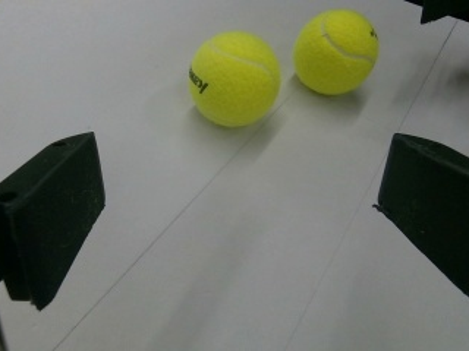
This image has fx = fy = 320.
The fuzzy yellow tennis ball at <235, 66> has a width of 6 cm.
